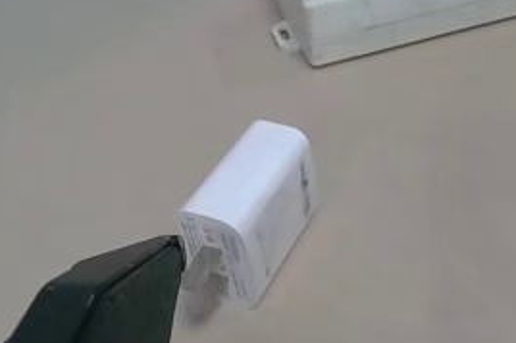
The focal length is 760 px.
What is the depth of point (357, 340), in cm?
22.8
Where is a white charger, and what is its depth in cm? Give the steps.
Pixel: (253, 207)
Edge pixels: (200, 288), (297, 130)
Size in pixels = sqrt((297 - 200)^2 + (288 - 130)^2) = 185 px
Physical size ≈ 5.8 cm
Distance from the camera = focal length * physical size / size in pixels = 760 * 5.8 / 185 = 23.8 cm
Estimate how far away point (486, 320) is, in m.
0.23
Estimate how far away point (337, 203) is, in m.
0.27
